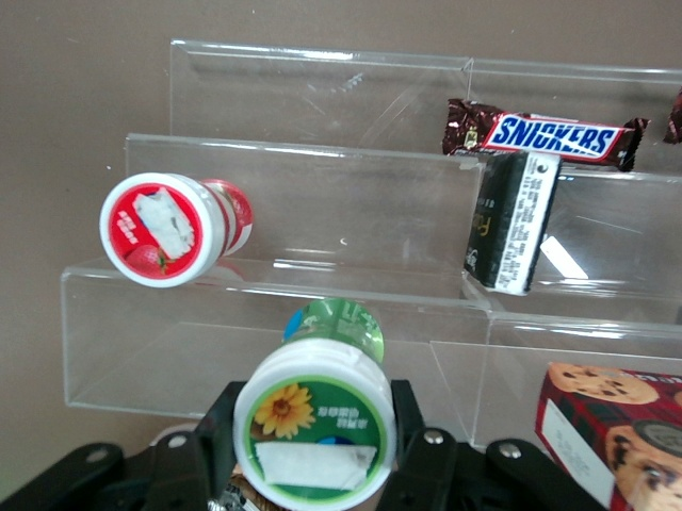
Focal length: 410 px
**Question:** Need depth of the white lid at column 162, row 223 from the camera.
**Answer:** 19.0cm

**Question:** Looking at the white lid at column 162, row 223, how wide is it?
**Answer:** 5.7cm

